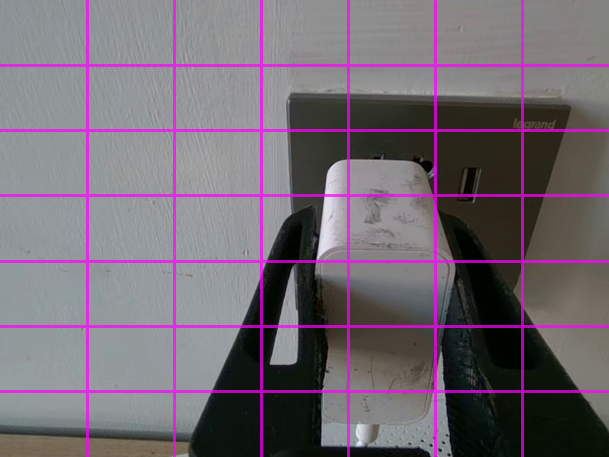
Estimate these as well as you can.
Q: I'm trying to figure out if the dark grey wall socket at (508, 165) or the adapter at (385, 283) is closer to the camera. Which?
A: the adapter
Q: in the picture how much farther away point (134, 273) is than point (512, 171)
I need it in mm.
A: around 51 millimeters
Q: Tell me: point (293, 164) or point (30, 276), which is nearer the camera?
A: point (293, 164)
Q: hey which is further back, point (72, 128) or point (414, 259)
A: point (72, 128)
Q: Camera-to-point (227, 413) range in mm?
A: around 69 millimeters
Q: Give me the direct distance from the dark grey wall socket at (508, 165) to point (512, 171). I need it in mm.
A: around 3 millimeters
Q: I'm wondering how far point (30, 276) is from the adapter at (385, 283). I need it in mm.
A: around 179 millimeters
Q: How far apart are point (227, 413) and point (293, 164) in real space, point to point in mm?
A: around 104 millimeters
